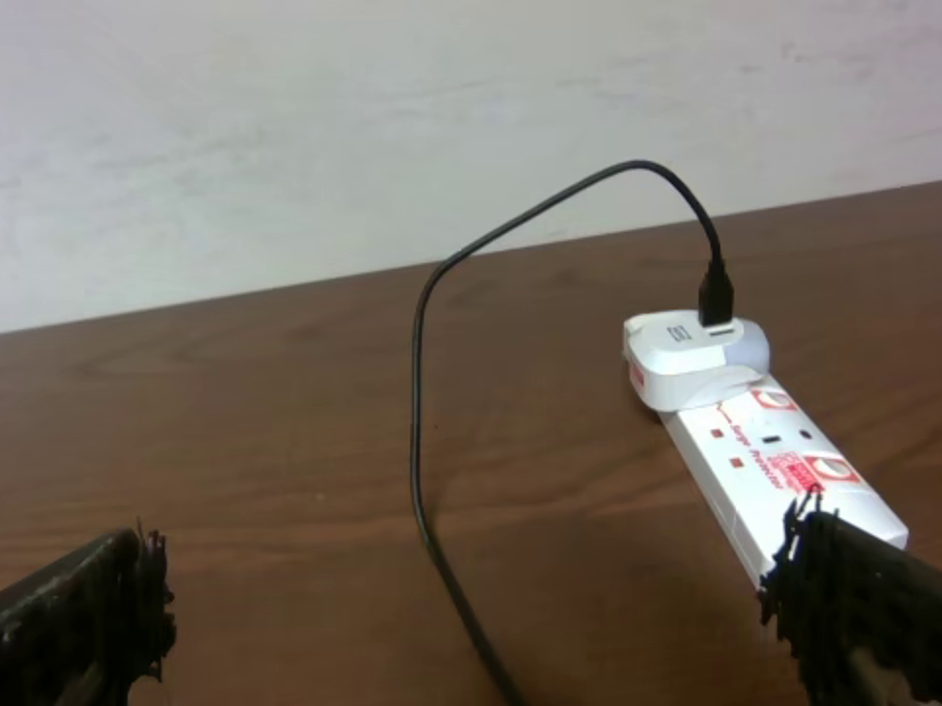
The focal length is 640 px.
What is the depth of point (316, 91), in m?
0.542
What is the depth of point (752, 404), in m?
0.333
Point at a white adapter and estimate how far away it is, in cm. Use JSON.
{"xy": [693, 363], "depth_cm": 34.1}
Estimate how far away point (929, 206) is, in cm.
55.6
